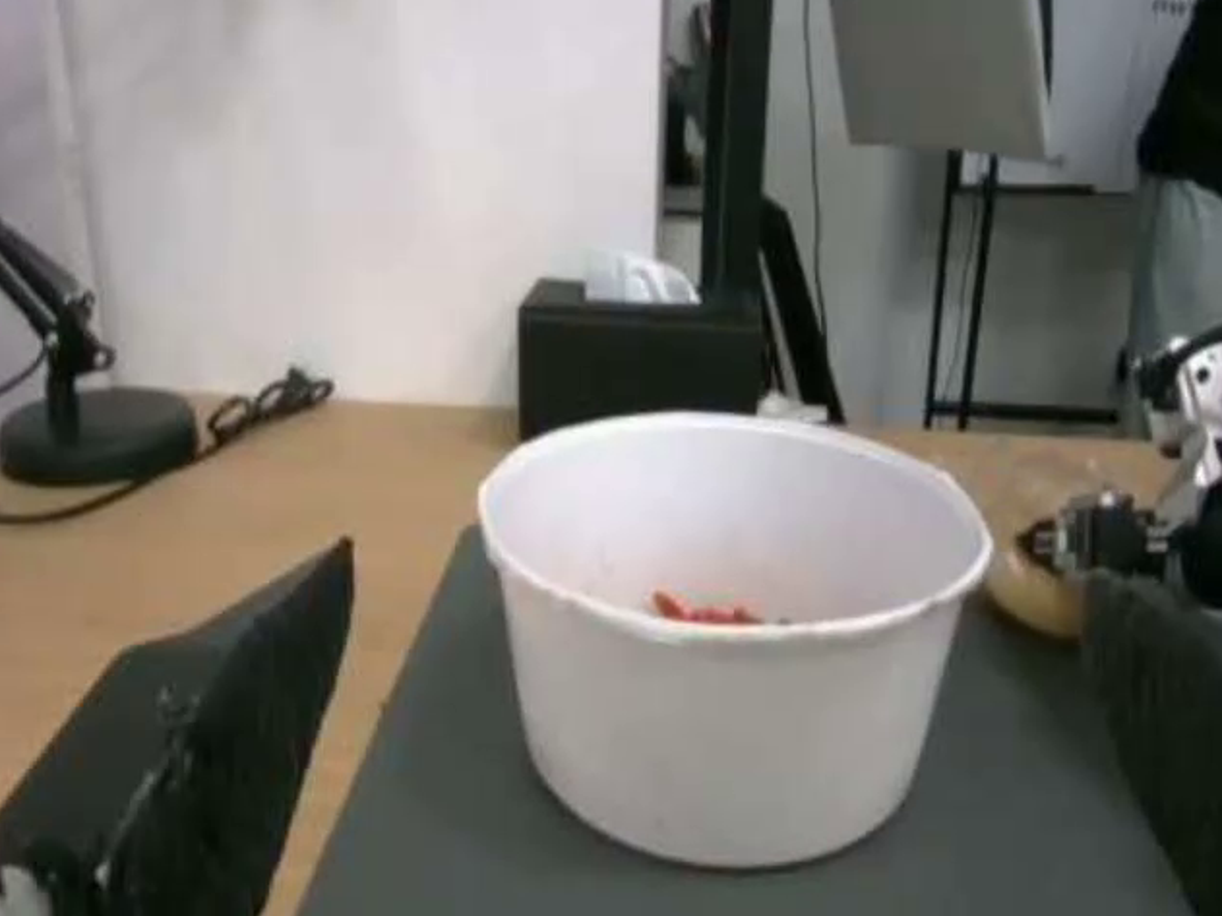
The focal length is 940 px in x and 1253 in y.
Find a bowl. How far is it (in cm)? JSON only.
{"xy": [731, 657], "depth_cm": 33.4}
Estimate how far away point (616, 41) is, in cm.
81.1
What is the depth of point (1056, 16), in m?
2.60
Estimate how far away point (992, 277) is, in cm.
290.5
